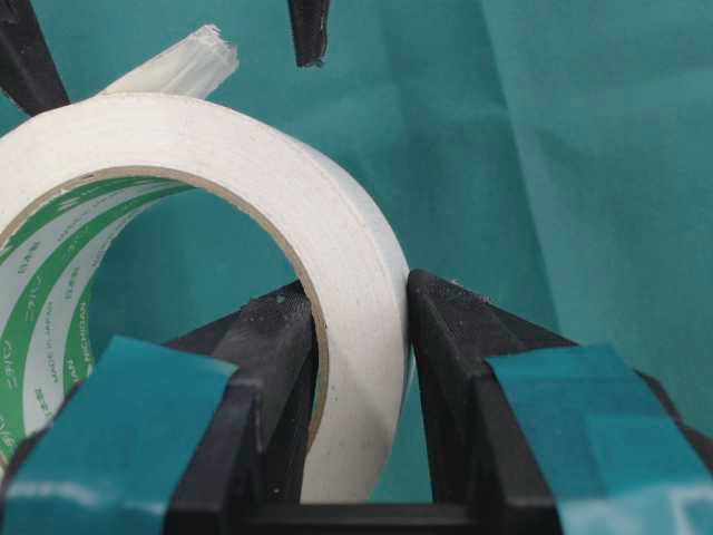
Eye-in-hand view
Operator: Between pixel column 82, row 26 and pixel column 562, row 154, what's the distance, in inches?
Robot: Approximately 9.7 inches.
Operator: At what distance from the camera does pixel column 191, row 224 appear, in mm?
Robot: Maybe 344 millimeters.
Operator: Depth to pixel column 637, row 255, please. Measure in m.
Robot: About 0.317 meters from the camera.
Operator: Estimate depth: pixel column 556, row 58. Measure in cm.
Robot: Depth: 33.0 centimeters.
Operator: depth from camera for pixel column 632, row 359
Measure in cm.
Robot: The depth is 31.4 centimeters.
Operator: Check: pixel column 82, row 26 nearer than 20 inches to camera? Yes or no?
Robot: yes
